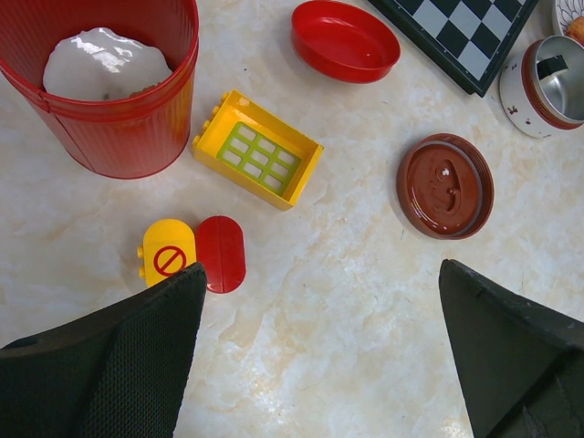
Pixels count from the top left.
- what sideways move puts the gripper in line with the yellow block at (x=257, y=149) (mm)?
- left 64 millimeters
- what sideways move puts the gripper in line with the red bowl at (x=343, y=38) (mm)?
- right 19 millimeters
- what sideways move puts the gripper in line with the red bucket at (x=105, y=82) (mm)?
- left 166 millimeters
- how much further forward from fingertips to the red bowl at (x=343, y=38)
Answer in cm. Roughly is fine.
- 33 centimeters
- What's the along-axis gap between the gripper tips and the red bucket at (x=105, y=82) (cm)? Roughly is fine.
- 19 centimeters
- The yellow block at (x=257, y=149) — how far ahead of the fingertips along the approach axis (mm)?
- 211 millimeters
